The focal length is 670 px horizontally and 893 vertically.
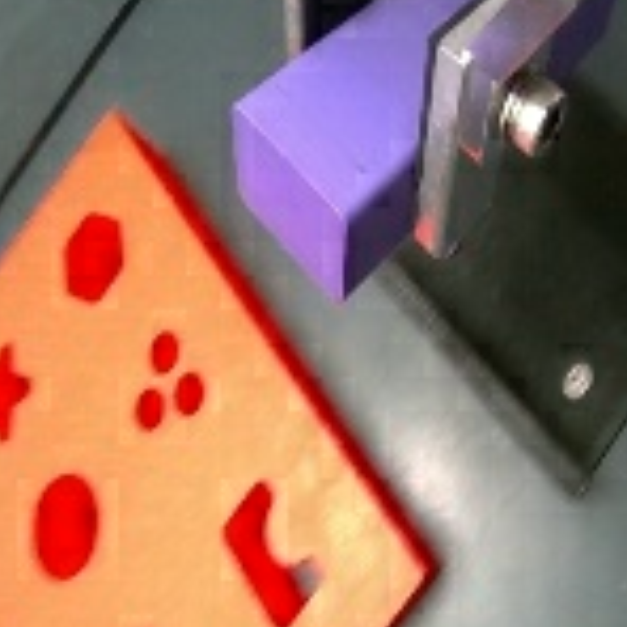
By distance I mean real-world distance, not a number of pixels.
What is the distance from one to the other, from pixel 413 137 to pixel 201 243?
0.186 m

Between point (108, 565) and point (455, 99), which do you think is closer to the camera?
point (455, 99)

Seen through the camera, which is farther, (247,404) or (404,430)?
(404,430)

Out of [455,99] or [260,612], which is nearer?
[455,99]

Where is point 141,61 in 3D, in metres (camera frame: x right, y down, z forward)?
(-0.104, -0.115, 0.403)

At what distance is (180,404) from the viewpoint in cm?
30.1

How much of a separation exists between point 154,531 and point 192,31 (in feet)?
0.724

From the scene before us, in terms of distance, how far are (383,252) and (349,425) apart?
0.187 metres

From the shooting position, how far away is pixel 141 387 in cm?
30.8

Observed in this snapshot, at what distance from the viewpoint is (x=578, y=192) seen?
0.965 feet

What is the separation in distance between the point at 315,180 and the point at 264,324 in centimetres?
17.8

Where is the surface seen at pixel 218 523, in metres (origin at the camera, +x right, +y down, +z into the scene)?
(-0.040, 0.066, 0.286)

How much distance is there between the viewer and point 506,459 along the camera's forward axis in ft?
0.979

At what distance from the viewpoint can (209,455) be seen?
29.2 centimetres

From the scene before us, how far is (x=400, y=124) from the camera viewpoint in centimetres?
14.3

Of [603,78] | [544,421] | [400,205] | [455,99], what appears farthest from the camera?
[603,78]

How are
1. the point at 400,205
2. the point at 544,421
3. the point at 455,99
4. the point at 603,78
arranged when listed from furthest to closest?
the point at 603,78
the point at 544,421
the point at 400,205
the point at 455,99

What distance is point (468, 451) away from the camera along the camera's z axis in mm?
305

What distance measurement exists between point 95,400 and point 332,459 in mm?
118

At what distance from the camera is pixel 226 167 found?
1.218 ft

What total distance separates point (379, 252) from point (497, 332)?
172 mm

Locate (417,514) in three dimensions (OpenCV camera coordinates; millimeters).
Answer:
(48, 70, 308)

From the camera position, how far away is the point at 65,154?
0.411 meters
